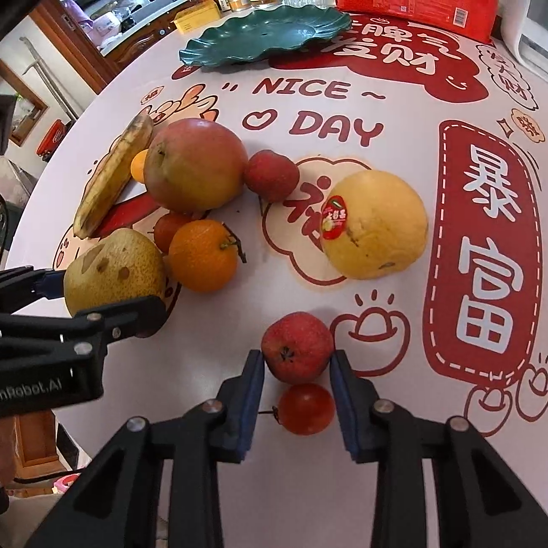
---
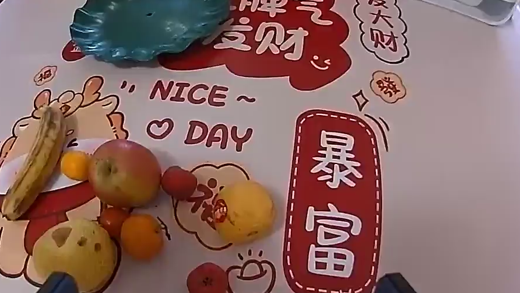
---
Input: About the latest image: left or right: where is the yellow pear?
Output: left
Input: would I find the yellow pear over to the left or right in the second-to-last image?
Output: right
